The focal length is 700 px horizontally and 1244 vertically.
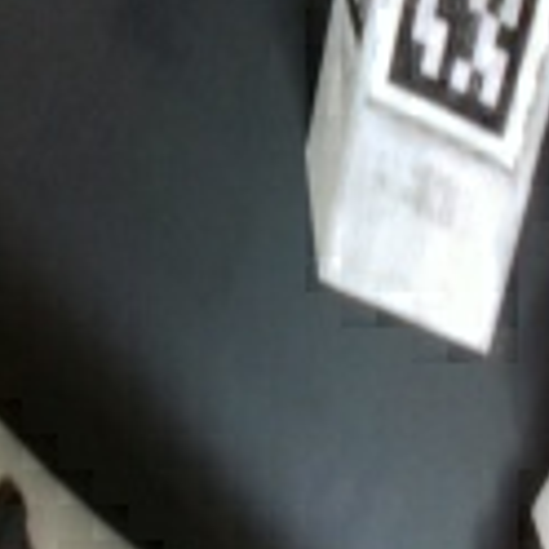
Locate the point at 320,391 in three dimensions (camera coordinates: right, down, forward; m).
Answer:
(0.010, 0.015, 0.158)

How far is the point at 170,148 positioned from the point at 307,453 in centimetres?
5.2

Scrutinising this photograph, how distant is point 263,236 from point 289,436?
0.095ft

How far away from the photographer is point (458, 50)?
0.352ft

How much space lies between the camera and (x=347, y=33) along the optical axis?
0.393ft

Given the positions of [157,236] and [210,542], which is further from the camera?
[210,542]

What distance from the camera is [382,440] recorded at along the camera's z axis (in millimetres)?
162

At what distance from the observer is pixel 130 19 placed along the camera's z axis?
13.5cm

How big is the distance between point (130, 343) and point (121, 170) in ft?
0.08

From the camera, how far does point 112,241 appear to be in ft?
0.48

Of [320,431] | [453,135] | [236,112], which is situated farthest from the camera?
[320,431]

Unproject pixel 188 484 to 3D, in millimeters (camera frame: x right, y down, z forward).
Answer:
(-20, 27, 164)

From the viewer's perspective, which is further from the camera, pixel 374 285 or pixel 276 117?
pixel 276 117

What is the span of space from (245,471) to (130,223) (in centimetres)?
4.3

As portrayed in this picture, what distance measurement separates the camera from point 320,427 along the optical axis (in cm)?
16.1

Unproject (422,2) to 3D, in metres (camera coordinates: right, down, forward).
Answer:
(0.023, -0.023, 0.105)

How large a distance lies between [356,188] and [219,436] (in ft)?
0.20

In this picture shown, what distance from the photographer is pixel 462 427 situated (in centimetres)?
16.2

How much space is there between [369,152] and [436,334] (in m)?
0.05

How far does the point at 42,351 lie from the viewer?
0.503ft

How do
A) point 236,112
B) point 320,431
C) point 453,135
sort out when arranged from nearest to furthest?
1. point 453,135
2. point 236,112
3. point 320,431

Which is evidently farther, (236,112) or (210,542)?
(210,542)

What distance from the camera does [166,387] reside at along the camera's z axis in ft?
0.51
